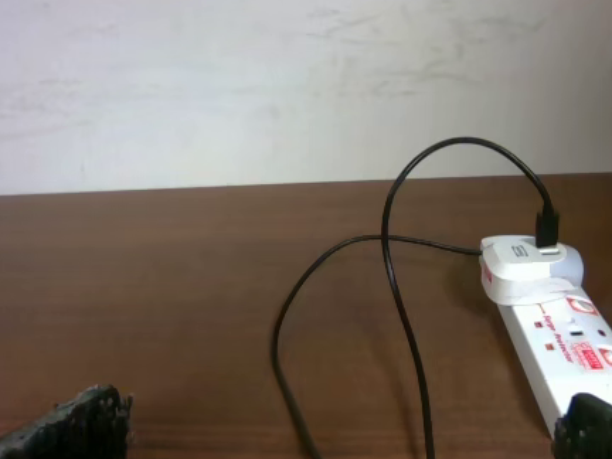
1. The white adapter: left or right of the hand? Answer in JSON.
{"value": "right"}
